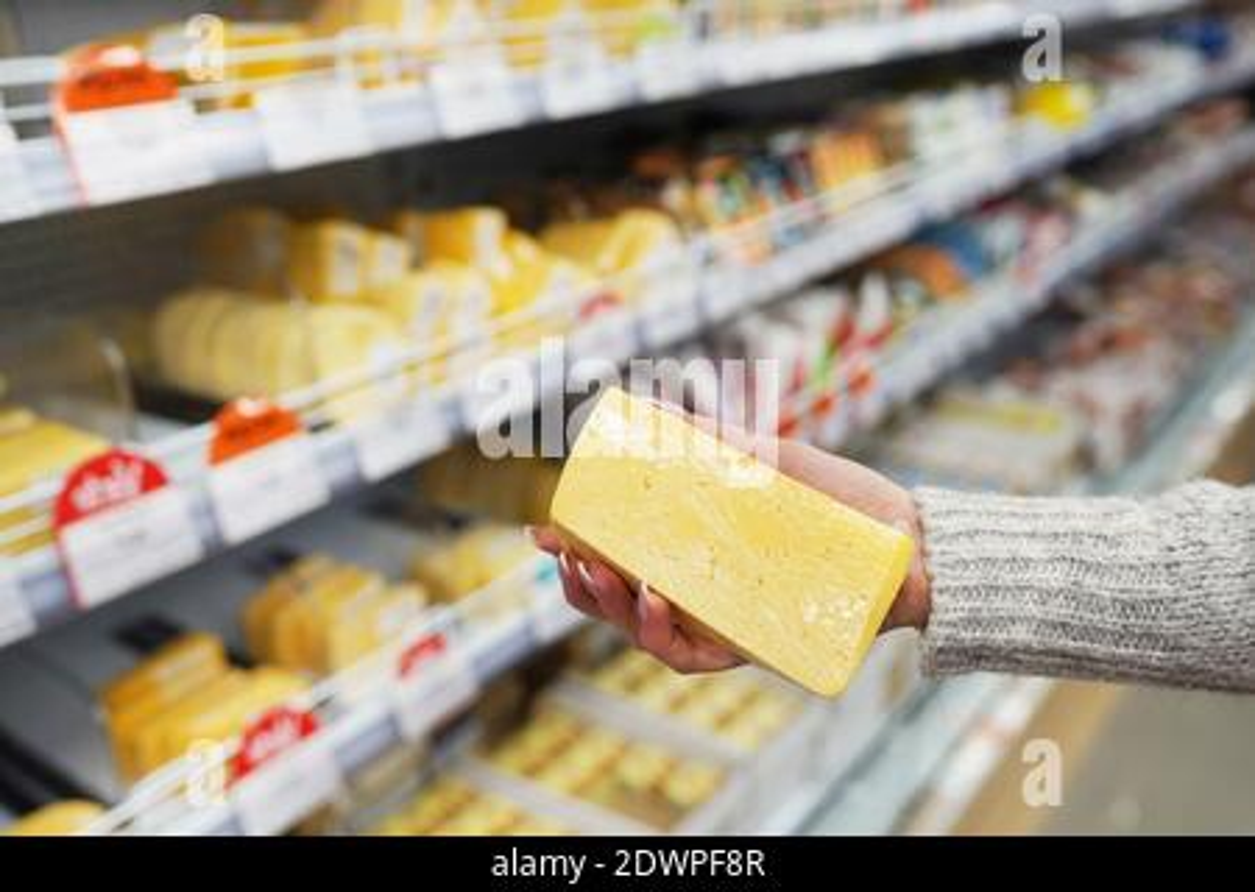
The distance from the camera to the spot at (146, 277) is 114.3 centimeters.
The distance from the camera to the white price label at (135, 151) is 85.6 centimeters.
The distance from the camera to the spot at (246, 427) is 93.6 centimeters.
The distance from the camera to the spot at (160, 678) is 99.9 centimeters.
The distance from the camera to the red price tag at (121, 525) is 87.1 centimeters.
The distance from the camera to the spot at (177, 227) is 115.4 centimeters.
